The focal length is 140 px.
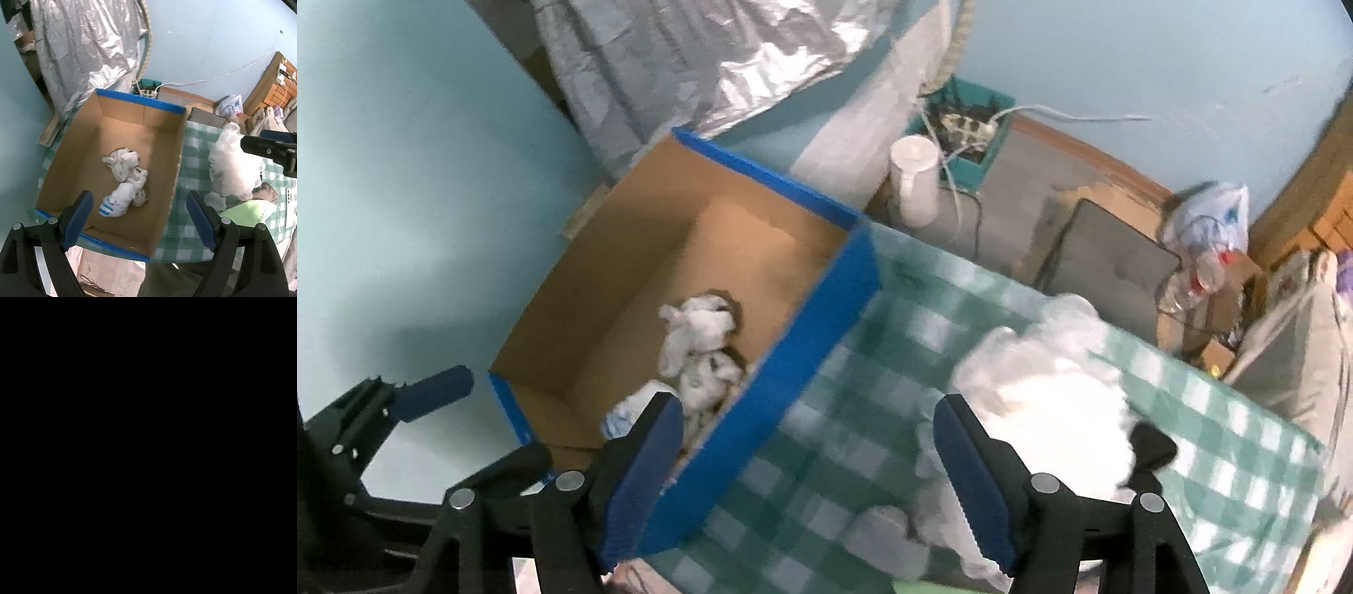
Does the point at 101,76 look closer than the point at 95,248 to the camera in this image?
No

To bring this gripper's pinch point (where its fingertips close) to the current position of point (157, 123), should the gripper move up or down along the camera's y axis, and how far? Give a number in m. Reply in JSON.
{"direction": "up", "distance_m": 0.104}

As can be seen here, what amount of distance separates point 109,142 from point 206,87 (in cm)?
126.6

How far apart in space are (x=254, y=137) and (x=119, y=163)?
0.260m

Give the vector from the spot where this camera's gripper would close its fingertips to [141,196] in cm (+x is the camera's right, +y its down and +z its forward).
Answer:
(-0.5, 6.1, 15.3)

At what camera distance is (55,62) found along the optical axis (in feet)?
0.832

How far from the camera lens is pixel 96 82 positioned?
1.488ft

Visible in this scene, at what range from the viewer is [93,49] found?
0.361 m

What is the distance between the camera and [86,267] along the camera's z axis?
0.675m

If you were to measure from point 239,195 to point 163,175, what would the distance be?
0.681 ft

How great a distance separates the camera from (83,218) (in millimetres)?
84

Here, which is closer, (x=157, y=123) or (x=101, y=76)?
(x=157, y=123)

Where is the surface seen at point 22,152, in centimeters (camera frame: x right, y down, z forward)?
(-32.0, 0.6, 24.7)

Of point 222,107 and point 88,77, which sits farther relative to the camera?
point 222,107

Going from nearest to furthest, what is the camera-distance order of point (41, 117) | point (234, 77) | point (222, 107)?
point (41, 117) < point (234, 77) < point (222, 107)

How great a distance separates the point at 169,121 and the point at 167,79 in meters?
1.132

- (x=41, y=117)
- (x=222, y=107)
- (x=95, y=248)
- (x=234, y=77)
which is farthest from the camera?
(x=222, y=107)

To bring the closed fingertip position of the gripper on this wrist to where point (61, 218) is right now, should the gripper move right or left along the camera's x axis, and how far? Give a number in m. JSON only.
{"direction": "left", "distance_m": 0.045}

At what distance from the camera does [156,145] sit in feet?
1.191

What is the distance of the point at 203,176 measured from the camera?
340 millimetres

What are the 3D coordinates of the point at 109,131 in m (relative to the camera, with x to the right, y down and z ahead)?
(-0.109, -0.048, 0.376)

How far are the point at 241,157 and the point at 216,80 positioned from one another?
46.17 inches

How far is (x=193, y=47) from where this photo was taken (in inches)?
34.99

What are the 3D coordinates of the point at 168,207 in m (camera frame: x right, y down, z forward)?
(0.032, 0.093, 0.206)

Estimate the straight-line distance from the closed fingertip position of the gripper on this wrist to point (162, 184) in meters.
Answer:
0.201

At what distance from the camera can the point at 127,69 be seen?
0.497 m

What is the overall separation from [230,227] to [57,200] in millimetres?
316
